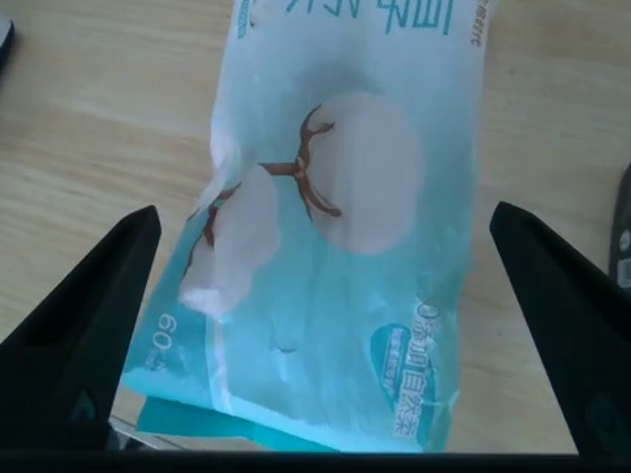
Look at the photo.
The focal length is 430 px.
**Question:** distance from camera to point (475, 235)?
**Answer:** Roughly 191 millimetres

**Question:** How far off is the pack at pixel (330, 225) from whoever took this picture? If something is missing from the image, reply "missing".
**Answer:** Roughly 125 millimetres

**Question:** What's the camera's distance to point (479, 365)?
**Answer:** Roughly 179 millimetres

